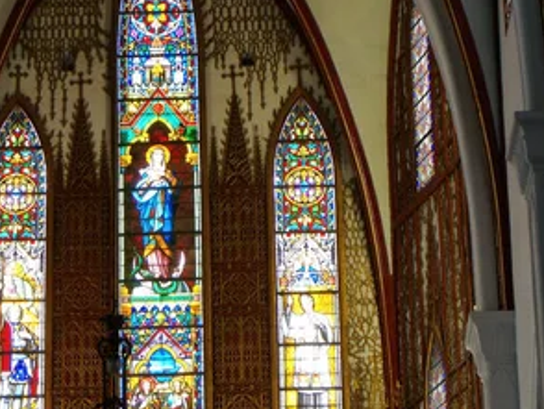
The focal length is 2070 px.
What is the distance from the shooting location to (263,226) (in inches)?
916

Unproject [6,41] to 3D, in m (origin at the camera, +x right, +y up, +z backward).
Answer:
(-3.01, 1.85, -23.46)

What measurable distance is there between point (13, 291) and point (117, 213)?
4.81 feet

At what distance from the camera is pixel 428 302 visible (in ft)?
70.9

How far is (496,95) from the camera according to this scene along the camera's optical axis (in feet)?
61.3

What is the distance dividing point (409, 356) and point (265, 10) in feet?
15.0

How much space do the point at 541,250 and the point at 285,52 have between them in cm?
951

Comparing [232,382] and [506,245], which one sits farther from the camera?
[232,382]

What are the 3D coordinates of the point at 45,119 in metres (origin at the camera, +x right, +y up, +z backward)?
(-2.59, 0.97, -23.65)

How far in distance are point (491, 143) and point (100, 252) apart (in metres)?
6.08

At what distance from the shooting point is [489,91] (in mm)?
18658

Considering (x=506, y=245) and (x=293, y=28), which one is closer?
(x=506, y=245)

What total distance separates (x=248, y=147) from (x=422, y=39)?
2.59 m

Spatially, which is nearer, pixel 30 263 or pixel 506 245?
pixel 506 245

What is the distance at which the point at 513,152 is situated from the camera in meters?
15.4

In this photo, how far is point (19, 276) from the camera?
23.0 metres

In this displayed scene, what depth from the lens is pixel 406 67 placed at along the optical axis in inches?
897

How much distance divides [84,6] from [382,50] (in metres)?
3.52

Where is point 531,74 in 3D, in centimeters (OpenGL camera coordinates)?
(191, 95, -1530)

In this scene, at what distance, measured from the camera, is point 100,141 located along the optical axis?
928 inches

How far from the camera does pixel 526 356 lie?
58.0ft
